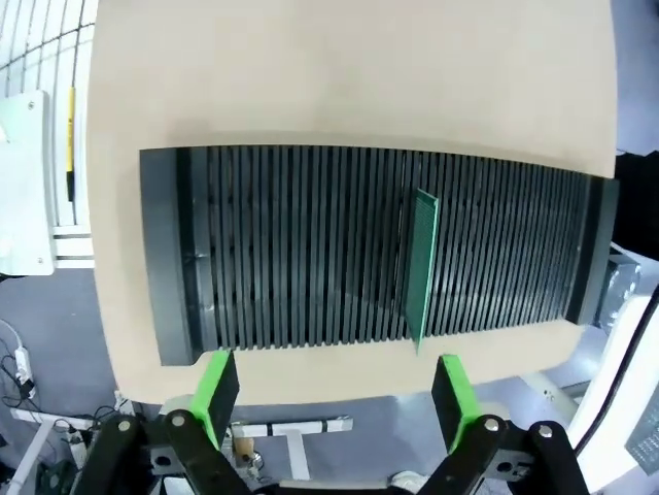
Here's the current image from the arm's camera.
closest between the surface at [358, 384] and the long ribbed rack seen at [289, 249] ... the long ribbed rack seen at [289, 249]
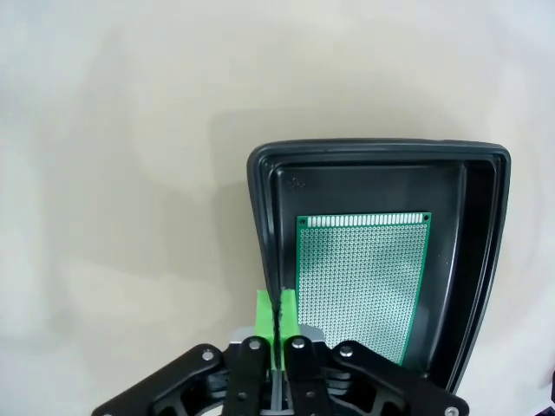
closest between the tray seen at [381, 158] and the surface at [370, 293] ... the tray seen at [381, 158]
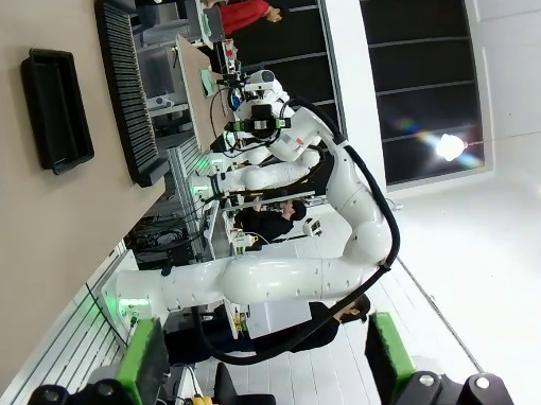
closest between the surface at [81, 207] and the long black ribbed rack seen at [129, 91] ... the surface at [81, 207]
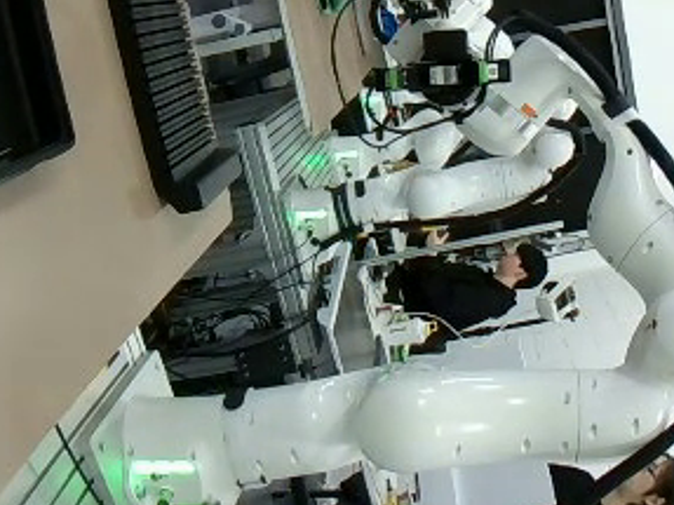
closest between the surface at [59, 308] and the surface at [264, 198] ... the surface at [59, 308]
